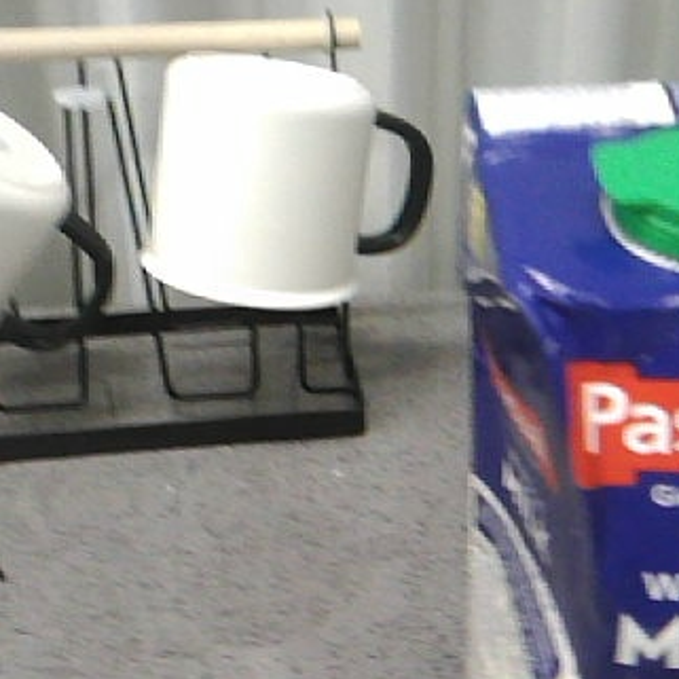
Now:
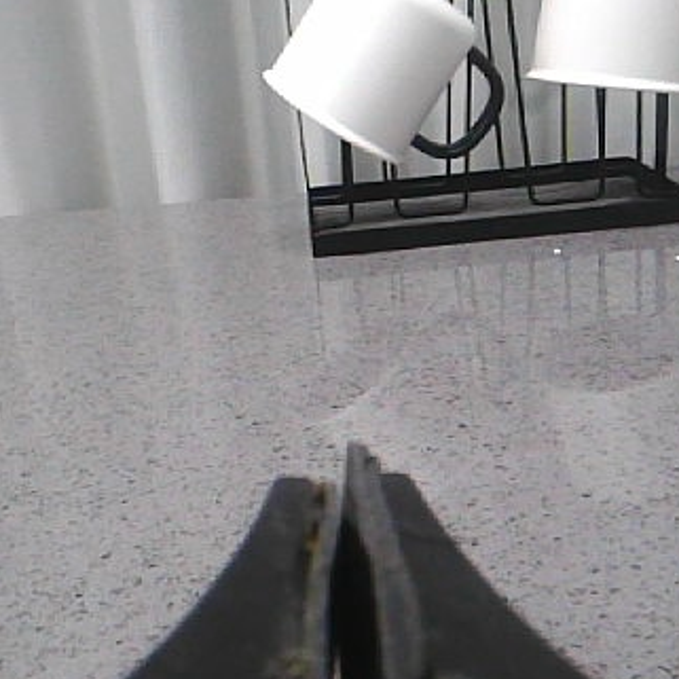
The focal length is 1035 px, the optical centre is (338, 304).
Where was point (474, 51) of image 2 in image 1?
[72, 220]
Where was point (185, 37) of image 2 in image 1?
out of view
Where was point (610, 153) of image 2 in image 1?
hidden
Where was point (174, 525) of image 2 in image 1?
out of view
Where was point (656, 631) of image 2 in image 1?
out of view
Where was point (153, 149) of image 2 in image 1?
out of view
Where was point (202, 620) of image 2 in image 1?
on the gripper
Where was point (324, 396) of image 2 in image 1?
out of view
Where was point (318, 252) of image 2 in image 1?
out of view
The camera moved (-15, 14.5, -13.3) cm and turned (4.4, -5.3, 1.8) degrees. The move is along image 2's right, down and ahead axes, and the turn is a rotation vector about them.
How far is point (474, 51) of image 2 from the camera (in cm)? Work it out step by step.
Match in image 1: (72, 220)
Lens distortion: small
With the camera's turn undone = (72, 220) rotated by (-4.4, 5.3, -1.8) degrees = (171, 307)
Parallax in x = 171 - 474 = -303 px
Pixels from centre = 171 - 338 = -167 px
Depth = (focal length * move right - pixels from centre * move ahead) / parallax = (1035 * (-15) - (-167) * (-13.3)) / (-303) = (-15525 - 2221.1) / (-303) = -17746.1 / (-303) = 58.6 cm
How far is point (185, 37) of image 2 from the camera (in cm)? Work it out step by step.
Match in image 1: out of view, so can't triangulate
Depth by eye ~ 75.8 cm
